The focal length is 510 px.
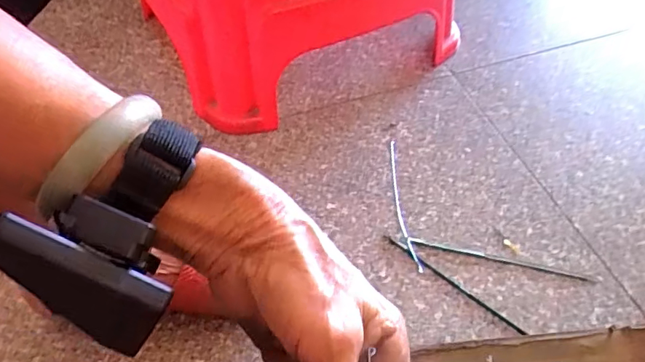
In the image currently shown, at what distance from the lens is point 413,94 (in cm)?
62.0

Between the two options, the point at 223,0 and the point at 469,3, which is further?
the point at 469,3

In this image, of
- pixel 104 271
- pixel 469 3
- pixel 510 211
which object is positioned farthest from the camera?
pixel 469 3

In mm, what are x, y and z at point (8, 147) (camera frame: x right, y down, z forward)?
(-126, -13, 203)

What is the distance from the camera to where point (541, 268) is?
0.461 meters

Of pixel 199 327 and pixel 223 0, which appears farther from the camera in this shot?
pixel 223 0

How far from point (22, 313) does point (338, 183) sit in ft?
1.031

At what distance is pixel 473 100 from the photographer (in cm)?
61.3

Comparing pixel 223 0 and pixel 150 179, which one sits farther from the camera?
pixel 223 0

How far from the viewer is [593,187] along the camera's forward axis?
0.520m

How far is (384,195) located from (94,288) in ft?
1.185

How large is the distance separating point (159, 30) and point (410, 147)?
1.260 ft

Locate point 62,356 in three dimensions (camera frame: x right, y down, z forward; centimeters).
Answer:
(-21.6, 14.6, 42.0)

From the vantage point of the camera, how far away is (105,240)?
193 mm

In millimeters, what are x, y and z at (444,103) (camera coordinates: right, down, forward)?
(148, -94, 611)

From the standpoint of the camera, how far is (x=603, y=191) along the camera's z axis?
0.517 meters

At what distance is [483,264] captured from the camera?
0.465 metres

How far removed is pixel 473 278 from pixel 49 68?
37.6cm

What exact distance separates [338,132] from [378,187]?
0.089 meters

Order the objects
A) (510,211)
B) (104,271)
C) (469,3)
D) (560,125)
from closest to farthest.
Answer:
(104,271)
(510,211)
(560,125)
(469,3)

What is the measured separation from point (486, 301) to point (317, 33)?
1.001 ft

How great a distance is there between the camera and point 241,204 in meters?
0.223

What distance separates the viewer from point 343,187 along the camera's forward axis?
0.526 m
